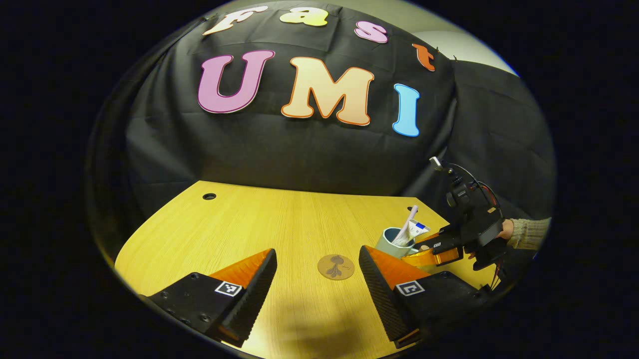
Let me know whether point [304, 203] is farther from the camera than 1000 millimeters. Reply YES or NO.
NO
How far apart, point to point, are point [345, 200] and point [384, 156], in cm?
27.3
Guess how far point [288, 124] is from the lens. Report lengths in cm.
53.9
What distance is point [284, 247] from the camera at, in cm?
33.8
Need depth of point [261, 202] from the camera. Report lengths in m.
0.524
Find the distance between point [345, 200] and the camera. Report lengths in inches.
25.0
